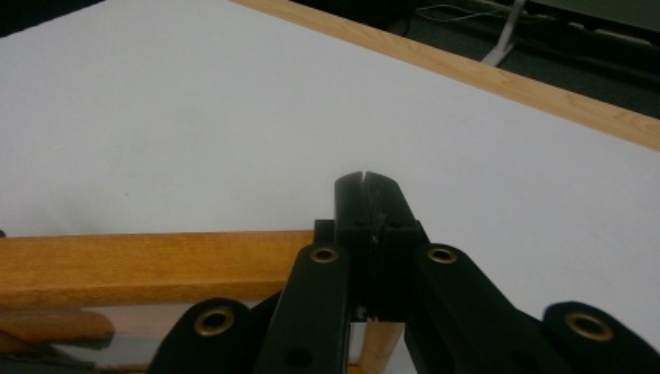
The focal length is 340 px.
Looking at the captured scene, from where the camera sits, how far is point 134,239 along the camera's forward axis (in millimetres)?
116

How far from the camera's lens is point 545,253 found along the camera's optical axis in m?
0.24

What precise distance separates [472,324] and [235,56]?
16.73 inches

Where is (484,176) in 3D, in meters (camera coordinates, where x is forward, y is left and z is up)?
(0.287, -0.132, 0.008)

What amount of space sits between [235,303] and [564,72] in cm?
181.8

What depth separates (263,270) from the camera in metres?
0.10

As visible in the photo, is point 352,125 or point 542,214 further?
point 352,125

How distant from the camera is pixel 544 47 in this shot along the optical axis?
5.232ft

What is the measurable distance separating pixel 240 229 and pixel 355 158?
11.7cm

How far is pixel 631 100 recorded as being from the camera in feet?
4.40

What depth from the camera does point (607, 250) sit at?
24.1cm

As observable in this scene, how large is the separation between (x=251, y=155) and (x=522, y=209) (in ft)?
0.76

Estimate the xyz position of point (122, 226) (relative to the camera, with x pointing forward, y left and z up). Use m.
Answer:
(0.258, 0.159, -0.031)

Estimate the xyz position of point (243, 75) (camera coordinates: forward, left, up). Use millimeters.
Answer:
(386, 98, 127)

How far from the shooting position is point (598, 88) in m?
1.39

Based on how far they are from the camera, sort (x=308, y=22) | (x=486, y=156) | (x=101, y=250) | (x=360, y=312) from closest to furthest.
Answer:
(x=360, y=312) < (x=101, y=250) < (x=486, y=156) < (x=308, y=22)

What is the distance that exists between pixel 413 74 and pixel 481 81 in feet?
0.29

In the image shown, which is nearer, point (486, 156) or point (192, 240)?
point (192, 240)

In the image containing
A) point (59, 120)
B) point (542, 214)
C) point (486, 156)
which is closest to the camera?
point (542, 214)

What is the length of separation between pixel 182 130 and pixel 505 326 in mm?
331

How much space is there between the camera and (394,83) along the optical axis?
0.38 meters

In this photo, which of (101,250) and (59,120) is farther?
(59,120)

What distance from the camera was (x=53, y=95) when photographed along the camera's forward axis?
365mm
